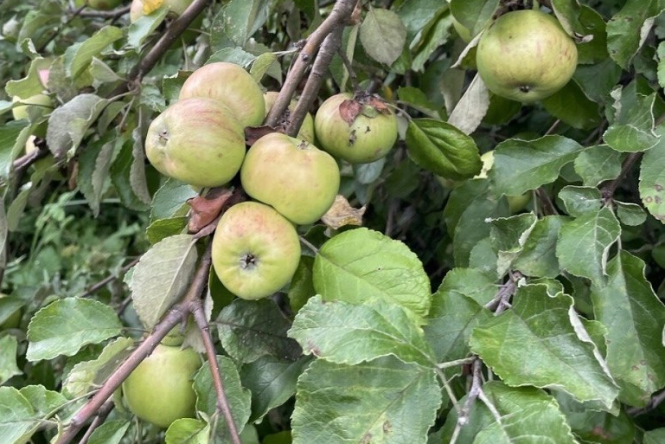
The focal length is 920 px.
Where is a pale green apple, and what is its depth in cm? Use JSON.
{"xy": [526, 56], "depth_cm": 61.0}
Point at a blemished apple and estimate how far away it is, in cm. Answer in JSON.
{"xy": [290, 176], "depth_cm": 54.8}
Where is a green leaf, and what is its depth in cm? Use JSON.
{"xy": [361, 427], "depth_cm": 48.3}
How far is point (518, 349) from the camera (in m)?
0.486
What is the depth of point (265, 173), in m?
0.552
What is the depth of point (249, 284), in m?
0.538
